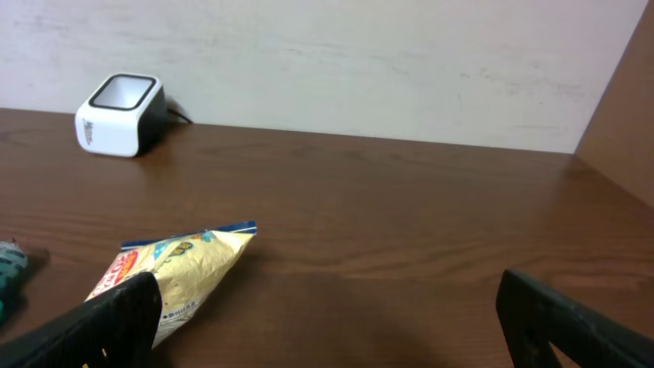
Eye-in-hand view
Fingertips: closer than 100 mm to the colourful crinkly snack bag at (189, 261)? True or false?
false
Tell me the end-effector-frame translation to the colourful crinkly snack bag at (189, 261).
91 mm left / 68 mm down / 107 mm forward
